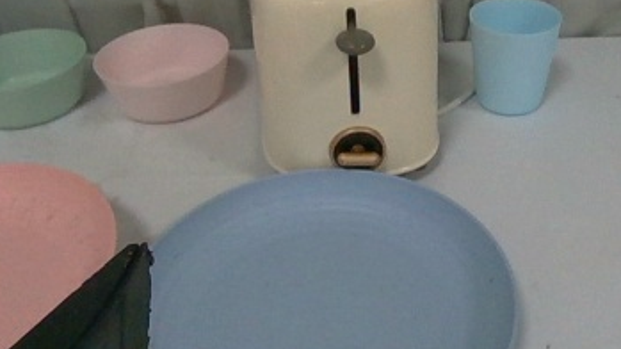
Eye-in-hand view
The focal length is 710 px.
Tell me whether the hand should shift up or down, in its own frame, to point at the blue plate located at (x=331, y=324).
For pointing at the blue plate located at (x=331, y=324), the required vertical shift in the end effector's frame is down.
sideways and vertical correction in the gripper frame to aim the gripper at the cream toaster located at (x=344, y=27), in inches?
You'd move 0.6 in to the left and 5.0 in down.
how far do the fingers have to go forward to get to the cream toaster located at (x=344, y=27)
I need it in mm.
345 mm or so.
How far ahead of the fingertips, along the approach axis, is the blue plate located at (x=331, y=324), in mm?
About 217 mm.
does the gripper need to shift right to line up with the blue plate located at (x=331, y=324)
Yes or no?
no
